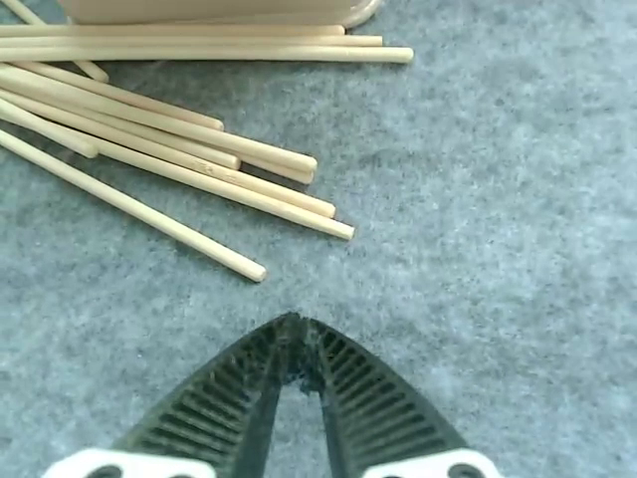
Of the surface at (560,224) and the surface at (387,91), the camera is closer to the surface at (560,224).
